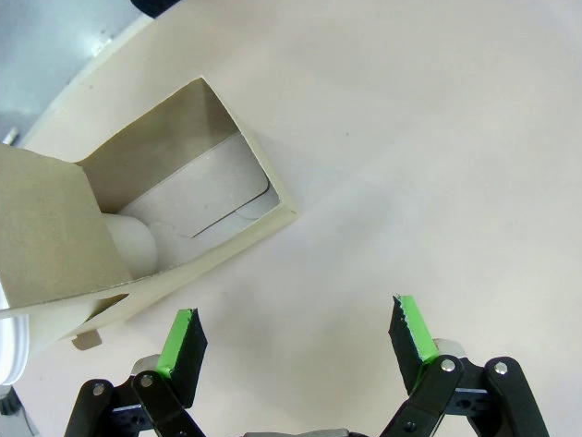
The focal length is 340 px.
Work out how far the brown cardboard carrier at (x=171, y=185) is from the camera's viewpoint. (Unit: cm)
The camera is 26.1 centimetres from the brown cardboard carrier at (x=171, y=185).
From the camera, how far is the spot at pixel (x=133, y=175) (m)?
Its depth is about 0.222 metres.
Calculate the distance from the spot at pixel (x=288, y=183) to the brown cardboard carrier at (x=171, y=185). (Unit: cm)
Around 9.7 centimetres, point to point.
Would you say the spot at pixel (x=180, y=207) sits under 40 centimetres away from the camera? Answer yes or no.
yes
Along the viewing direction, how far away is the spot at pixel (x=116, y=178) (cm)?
Around 21.2 centimetres.
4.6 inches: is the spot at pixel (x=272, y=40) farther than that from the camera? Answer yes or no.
yes
